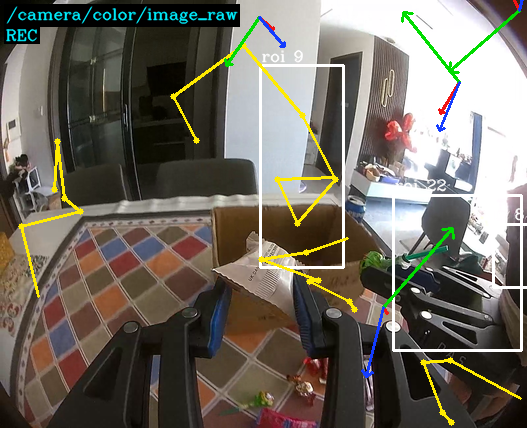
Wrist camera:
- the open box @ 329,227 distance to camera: 38.2 cm
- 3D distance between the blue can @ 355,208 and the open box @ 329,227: 14.7 cm
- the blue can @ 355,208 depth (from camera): 47.2 cm
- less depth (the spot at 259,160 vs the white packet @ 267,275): the white packet @ 267,275
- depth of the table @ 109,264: 36.9 cm
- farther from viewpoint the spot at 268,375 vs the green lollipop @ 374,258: the spot at 268,375
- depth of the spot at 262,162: 141.4 cm
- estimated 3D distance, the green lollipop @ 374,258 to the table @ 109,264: 50.4 cm
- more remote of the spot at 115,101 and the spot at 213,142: the spot at 115,101
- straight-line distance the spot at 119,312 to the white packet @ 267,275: 34.6 cm
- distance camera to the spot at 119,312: 28.0 cm
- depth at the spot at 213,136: 129.0 cm
